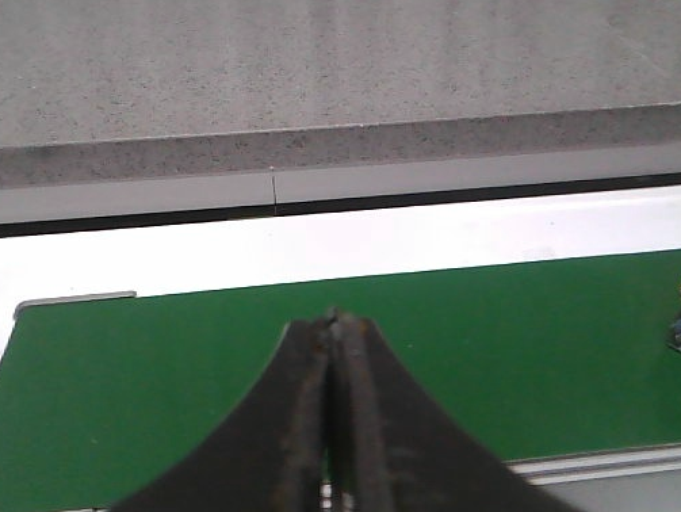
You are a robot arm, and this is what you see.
please estimate depth for the spot at <651, 378>
[inches] Round it.

Around 15 inches.

is the spot at <15, 103> more distant from the lens than the spot at <653, 485>

Yes.

Figure out whether the spot at <590, 425> or the spot at <547, 94> is nearer the camera.

The spot at <590, 425>.

